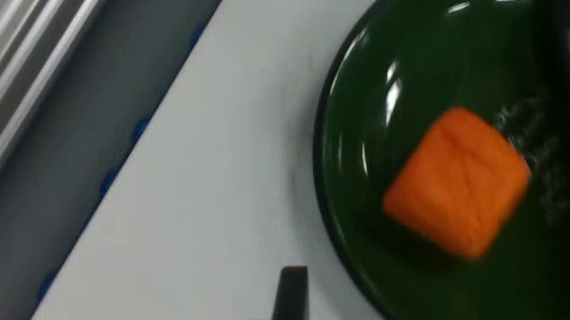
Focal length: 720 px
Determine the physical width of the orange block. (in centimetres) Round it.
~5 cm

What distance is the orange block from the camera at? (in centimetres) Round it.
~31 cm

